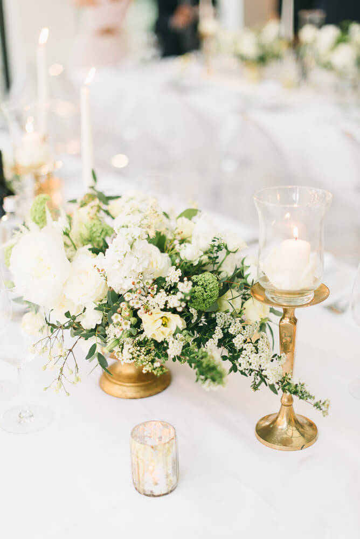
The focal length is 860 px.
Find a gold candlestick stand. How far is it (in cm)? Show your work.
Position in the image: (286, 418)
Edge pixels: (286, 450), (288, 305)
Size in the image = sqrt((288 - 286)^2 + (450 - 305)^2) = 145 px
Actual size ≈ 18.2 cm
Distance from the camera = focal length * actual size / size in the image = 860 * 18.2 / 145 = 107.9 cm
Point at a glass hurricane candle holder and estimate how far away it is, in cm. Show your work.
Position in the image: (290, 242)
Edge pixels: (289, 304), (291, 186)
Size in the image = sqrt((291 - 289)^2 + (304 - 186)^2) = 118 px
Actual size ≈ 14.1 cm
Distance from the camera = focal length * actual size / size in the image = 860 * 14.1 / 118 = 102.8 cm
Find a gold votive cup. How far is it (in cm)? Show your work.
Position in the image: (154, 458)
Edge pixels: (152, 421), (156, 496)
Size in the image = sqrt((156 - 152)^2 + (496 - 421)^2) = 75 px
Actual size ≈ 8.7 cm
Distance from the camera = focal length * actual size / size in the image = 860 * 8.7 / 75 = 99.8 cm
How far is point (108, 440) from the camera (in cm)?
109.9
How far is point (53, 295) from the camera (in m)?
1.068
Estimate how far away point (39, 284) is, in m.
1.059
